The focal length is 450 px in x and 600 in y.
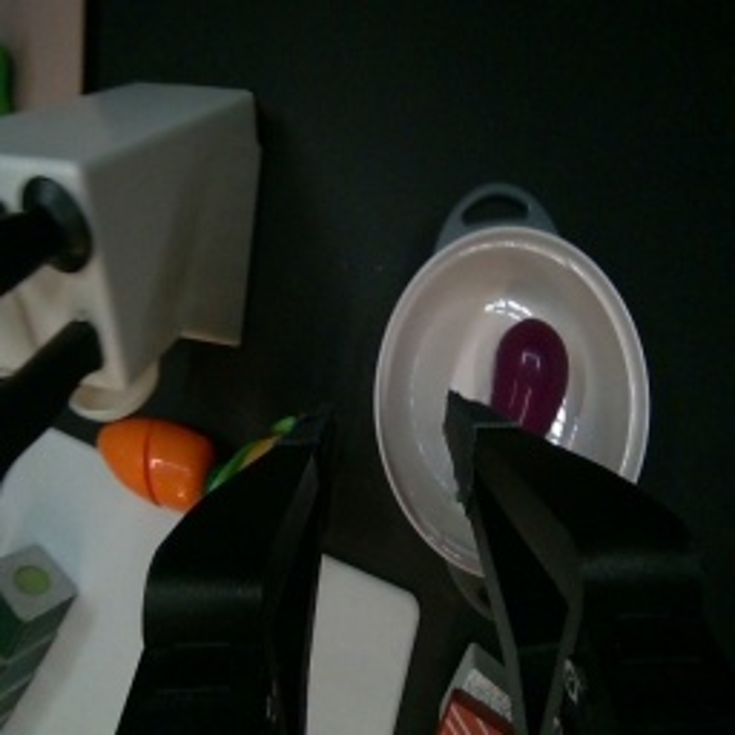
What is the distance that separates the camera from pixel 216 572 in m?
0.07

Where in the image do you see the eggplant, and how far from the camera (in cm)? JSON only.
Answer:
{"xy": [529, 371], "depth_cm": 21.0}

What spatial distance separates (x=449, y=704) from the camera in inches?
8.52

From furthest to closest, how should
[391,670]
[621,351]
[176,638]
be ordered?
1. [391,670]
2. [621,351]
3. [176,638]

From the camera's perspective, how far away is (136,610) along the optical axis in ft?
0.88

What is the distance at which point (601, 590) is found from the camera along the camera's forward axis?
0.232 feet

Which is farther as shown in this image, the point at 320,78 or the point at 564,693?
the point at 320,78

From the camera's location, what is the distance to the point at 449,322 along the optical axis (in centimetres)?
23.5

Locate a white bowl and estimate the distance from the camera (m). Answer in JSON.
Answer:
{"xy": [432, 348], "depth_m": 0.235}

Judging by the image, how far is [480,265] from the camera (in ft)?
0.71

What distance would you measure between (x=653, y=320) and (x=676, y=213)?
1.66 inches

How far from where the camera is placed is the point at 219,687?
2.63 inches

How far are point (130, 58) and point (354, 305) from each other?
19.0cm

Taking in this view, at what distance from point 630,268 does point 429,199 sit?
0.11m

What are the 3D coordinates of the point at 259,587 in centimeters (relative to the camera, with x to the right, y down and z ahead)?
(-1.7, 2.6, 7.1)

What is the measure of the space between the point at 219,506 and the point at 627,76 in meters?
0.26

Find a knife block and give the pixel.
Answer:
[130,205]

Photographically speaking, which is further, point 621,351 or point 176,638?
point 621,351

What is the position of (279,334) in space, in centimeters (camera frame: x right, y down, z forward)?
(-5.2, -1.3, 25.9)

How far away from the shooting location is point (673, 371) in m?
0.22
